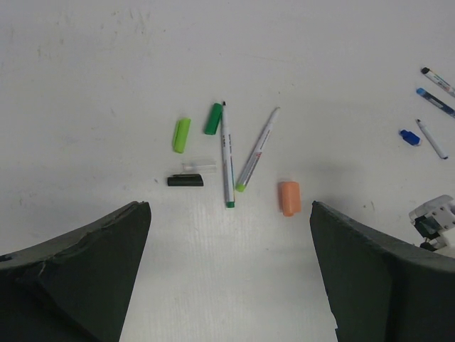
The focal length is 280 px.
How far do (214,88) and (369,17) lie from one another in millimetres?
321

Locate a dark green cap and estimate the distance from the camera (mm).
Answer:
(212, 118), 343 mm

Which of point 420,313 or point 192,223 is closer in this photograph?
point 420,313

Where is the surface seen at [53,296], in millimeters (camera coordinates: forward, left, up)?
(71, 45, -31)

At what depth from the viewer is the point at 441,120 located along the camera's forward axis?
49.7cm

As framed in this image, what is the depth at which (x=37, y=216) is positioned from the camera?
27.6 cm

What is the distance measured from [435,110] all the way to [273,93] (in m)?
0.328

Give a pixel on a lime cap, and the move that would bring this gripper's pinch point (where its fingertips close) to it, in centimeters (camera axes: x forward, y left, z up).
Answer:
[181,136], offset (17.7, 5.4, 6.3)

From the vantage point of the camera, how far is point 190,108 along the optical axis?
1.125 ft

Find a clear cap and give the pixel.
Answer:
(198, 166)

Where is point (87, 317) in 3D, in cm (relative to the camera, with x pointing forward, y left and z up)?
(8.8, 4.5, -4.6)

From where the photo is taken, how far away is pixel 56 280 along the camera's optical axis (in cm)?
7.2

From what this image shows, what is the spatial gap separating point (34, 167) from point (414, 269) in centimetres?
32.4

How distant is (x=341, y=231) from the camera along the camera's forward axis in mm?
106

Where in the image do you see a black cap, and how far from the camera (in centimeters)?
(185, 180), 32.0 centimeters

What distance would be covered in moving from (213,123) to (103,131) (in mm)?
127

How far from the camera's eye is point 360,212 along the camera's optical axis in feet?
1.344

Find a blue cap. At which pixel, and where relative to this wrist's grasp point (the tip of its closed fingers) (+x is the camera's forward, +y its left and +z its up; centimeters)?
[409, 136], offset (30.2, -29.7, 7.9)

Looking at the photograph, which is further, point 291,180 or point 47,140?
point 291,180

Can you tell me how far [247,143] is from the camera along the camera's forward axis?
36.2 cm

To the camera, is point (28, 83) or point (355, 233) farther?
point (28, 83)

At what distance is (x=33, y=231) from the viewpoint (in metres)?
0.273

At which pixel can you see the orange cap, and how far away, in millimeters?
(289, 197), 354 millimeters
